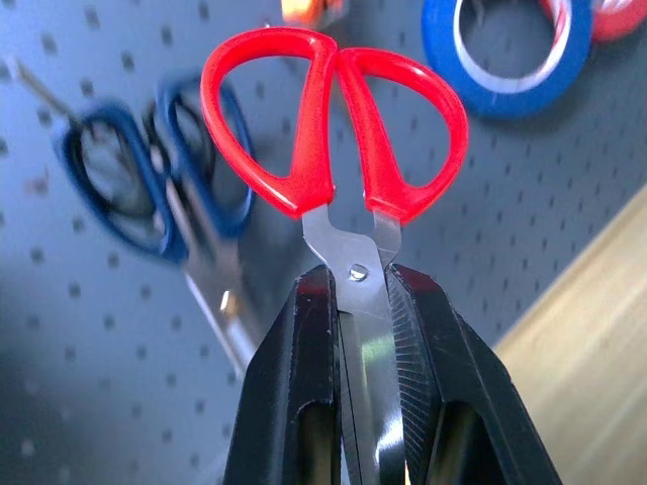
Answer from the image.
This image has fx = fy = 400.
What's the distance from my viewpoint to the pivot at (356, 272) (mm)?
about 94 mm
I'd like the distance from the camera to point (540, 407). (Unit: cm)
about 28.1 cm
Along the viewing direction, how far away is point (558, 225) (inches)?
about 13.5 in
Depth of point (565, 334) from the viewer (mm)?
about 308 mm
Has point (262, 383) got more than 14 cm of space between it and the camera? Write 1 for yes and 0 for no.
0
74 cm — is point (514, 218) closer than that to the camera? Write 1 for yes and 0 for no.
1
